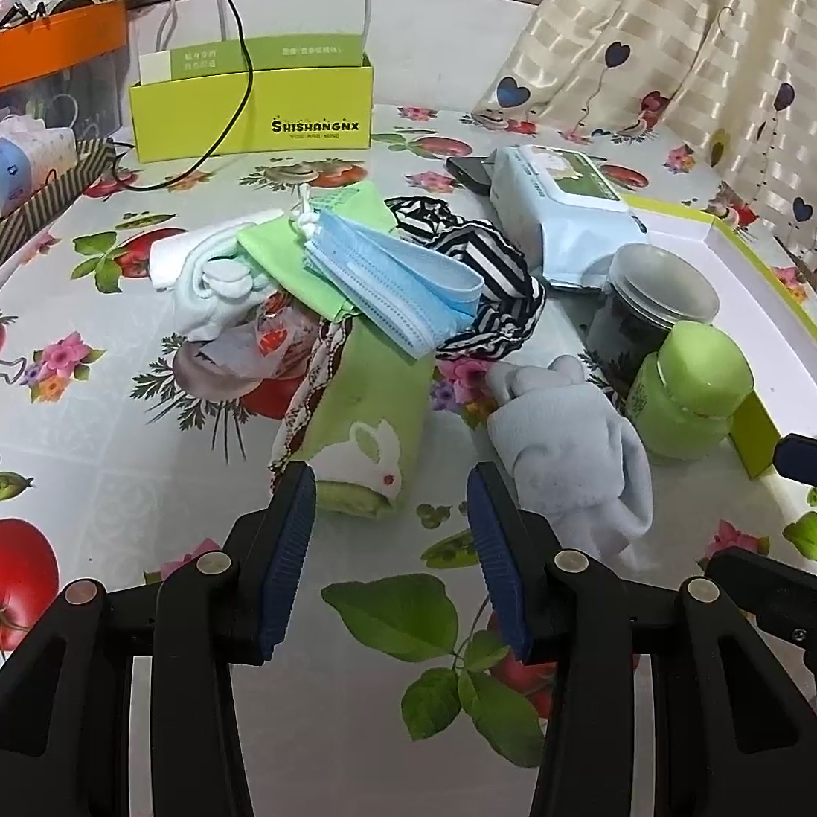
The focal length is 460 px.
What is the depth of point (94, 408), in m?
0.21
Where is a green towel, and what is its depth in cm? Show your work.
Location: (362, 435)
Opposite edges: (319, 403), (418, 447)
Apparent size = sqrt((418 - 319)^2 + (447 - 403)^2) = 108 px
Real size: about 4.2 cm
Depth = focal length * real size / apparent size = 460 * 4.2 / 108 = 17.9 cm
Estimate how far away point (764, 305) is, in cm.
31.6
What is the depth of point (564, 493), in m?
0.16
